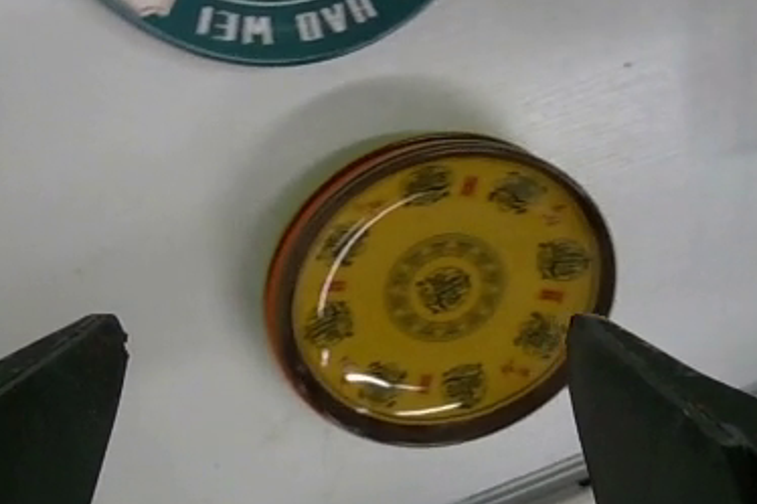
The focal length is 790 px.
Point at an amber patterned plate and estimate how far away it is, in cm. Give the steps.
Position in the image: (434, 274)
Endpoints: (351, 428), (522, 150)
Apparent size = √((522 - 351)² + (428 - 150)²) = 326 px
Actual size ≈ 14.6 cm
Distance from the camera = focal length × actual size / apparent size = 790 × 14.6 / 326 = 35.4 cm
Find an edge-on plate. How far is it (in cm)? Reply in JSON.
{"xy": [320, 23], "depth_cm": 30.5}
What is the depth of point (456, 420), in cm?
37.7
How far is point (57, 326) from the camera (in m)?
0.34
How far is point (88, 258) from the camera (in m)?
0.34
